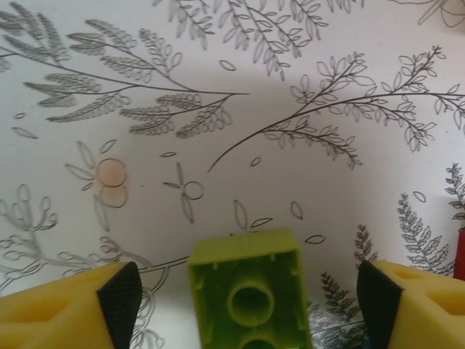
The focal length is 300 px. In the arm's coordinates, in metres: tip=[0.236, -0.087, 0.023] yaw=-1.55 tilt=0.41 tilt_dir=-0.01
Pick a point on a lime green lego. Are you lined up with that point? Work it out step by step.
Lime green lego: pixel (245, 276)
Where the gripper would land: (248, 275)
Offset right in the picture ≈ -0.001 m
Offset up in the picture ≈ 0.002 m
Picture right, in the arm's axes = (cos(yaw), sin(yaw)) = (cos(-1.55), sin(-1.55)) = (0.021, -1.000)
Picture up, in the arm's axes = (-sin(yaw), cos(yaw)) = (1.000, 0.021)
Move = offset right × picture right + offset up × picture up = -0.001 × (0.021, -1.000) + 0.002 × (1.000, 0.021) = (0.002, 0.001) m
Goal = tip + move = (0.236, -0.087) + (0.002, 0.001) = (0.238, -0.086) m
Length of the move = √(0.002² + 0.001²) = 0.002 m
Lined up (within 0.02 m)? 0.002 < 0.02, so yes
